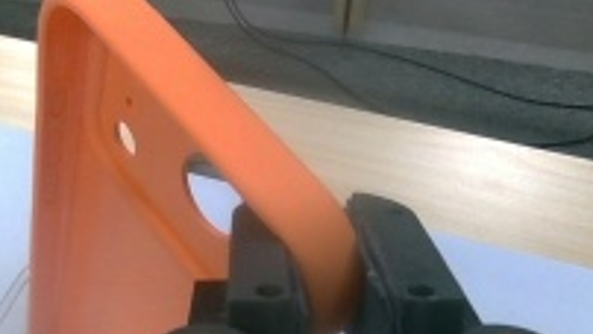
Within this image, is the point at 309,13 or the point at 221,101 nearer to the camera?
the point at 221,101

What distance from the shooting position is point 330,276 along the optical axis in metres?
0.08

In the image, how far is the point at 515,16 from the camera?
5.386 ft

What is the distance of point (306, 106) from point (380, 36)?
1267 millimetres

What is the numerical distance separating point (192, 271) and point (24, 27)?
1.70m

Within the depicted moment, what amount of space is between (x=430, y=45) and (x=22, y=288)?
4.787 ft

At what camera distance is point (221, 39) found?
64.14 inches

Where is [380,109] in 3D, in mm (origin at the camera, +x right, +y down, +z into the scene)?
(187, -128, 1471)

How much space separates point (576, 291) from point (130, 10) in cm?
26.4

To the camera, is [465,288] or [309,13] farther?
[309,13]

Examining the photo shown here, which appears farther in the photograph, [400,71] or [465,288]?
[400,71]

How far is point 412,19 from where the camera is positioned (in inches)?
65.27

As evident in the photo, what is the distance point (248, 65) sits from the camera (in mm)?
1566

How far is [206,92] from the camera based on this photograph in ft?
0.33

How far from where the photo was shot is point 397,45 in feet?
5.37

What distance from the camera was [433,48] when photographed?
5.344ft

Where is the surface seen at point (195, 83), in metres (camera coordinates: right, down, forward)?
(-0.016, -0.013, 0.102)

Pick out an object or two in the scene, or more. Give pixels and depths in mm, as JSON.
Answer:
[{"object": "case", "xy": [124, 221], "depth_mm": 159}]
